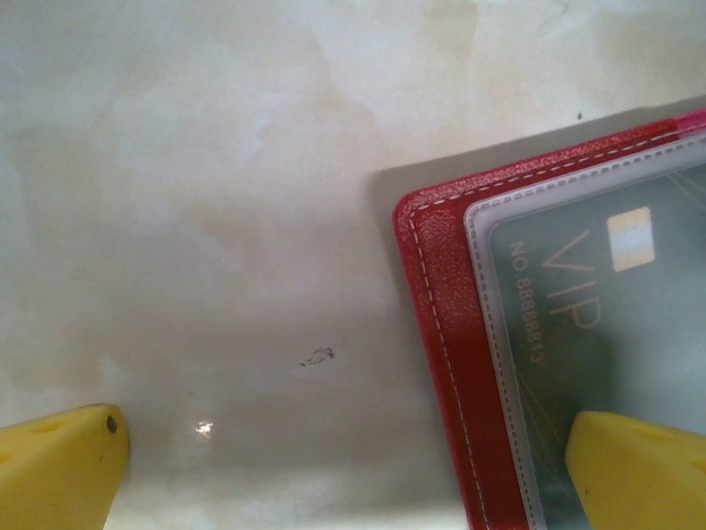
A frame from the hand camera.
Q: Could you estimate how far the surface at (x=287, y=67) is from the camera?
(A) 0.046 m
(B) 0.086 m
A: B
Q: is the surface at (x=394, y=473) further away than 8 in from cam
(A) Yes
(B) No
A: B
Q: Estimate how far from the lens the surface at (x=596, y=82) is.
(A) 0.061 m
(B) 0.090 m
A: B
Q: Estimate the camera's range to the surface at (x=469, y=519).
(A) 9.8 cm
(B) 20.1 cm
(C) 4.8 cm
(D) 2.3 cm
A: A
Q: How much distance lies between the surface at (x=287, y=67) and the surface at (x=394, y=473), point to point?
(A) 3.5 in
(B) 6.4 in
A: A
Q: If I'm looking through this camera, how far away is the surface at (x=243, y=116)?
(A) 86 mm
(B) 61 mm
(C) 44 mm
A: A
